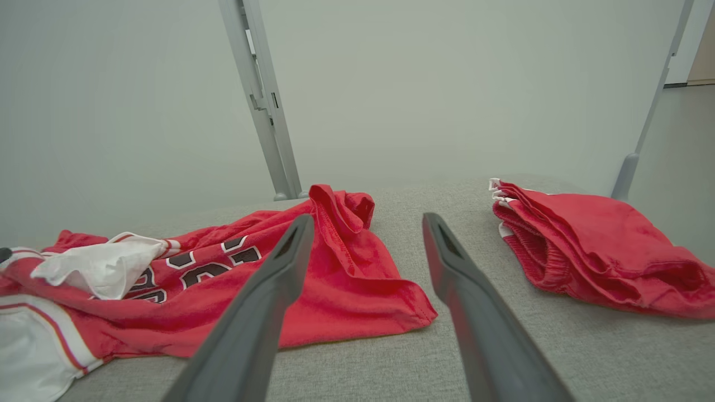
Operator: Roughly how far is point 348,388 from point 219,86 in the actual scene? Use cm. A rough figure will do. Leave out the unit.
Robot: 68
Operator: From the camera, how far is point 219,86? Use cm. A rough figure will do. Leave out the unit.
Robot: 64
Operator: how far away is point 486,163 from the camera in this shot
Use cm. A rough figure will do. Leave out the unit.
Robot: 75
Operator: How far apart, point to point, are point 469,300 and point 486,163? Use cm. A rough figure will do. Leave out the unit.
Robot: 76
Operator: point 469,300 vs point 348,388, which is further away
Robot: point 348,388
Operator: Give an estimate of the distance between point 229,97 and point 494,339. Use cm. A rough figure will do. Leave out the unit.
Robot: 73
